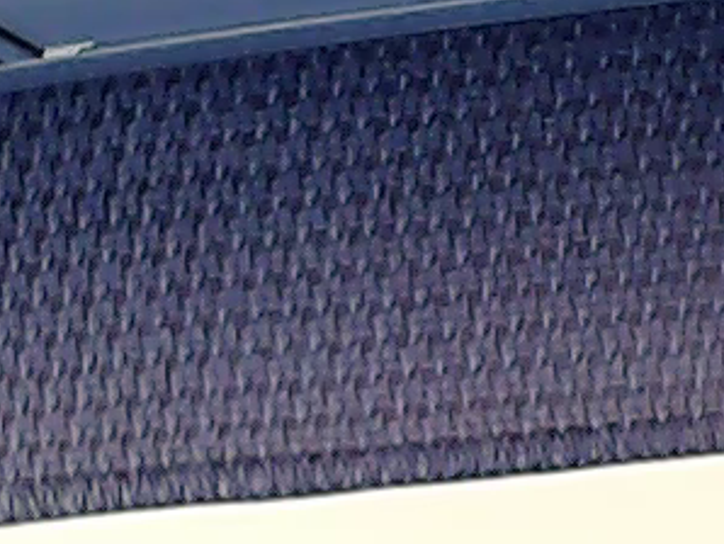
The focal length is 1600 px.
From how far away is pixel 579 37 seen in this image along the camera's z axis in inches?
12.48

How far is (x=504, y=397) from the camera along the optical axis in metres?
0.32

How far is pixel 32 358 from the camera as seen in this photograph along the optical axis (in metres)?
0.33

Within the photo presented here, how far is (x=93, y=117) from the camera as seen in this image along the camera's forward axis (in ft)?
1.07

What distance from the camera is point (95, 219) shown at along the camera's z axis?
12.88 inches

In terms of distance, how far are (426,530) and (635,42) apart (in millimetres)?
112

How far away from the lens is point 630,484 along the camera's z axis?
334 millimetres

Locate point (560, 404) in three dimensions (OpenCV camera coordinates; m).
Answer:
(0.040, 0.027, 0.322)

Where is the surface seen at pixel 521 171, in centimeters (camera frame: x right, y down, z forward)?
(3.2, -2.0, 31.9)

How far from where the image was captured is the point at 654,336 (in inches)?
12.57

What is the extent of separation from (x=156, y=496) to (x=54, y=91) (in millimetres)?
86

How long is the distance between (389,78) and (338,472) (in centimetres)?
8.1

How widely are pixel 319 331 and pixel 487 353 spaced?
3.4 cm

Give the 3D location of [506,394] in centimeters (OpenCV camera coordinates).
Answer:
(2.9, 2.5, 32.2)

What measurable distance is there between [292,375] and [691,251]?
0.08 m

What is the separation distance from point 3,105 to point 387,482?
0.11 m

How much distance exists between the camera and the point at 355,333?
0.32m

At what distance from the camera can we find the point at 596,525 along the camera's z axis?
1.104ft
